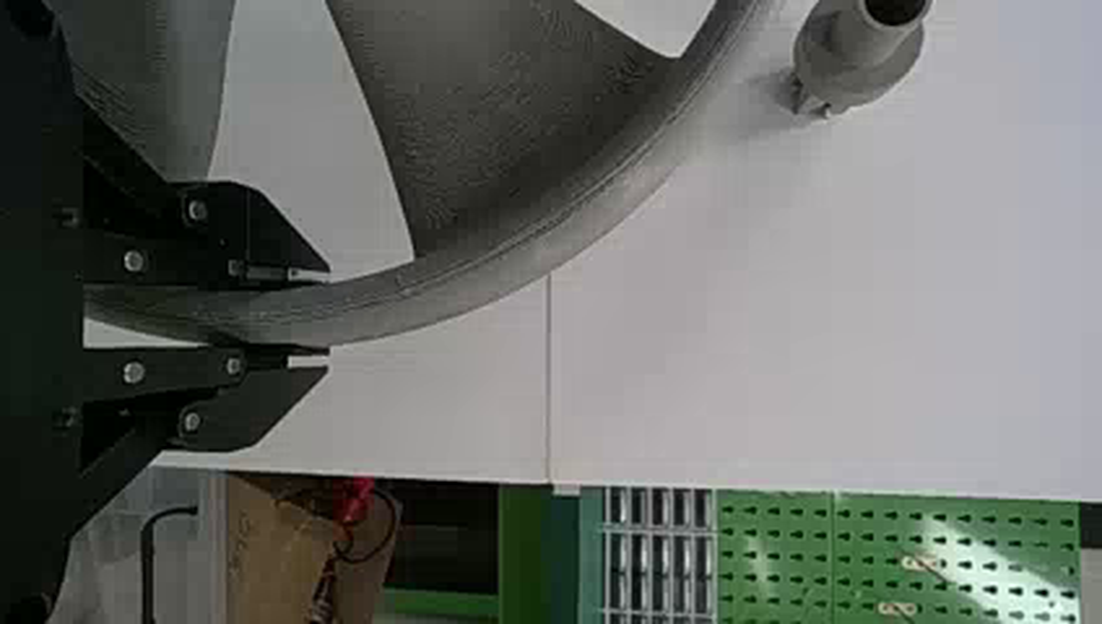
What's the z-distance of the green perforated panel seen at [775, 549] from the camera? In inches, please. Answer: Roughly 48 inches
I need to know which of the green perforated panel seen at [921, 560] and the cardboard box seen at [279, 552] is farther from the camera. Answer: The green perforated panel
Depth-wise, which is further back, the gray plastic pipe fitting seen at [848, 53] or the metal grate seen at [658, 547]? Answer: The metal grate
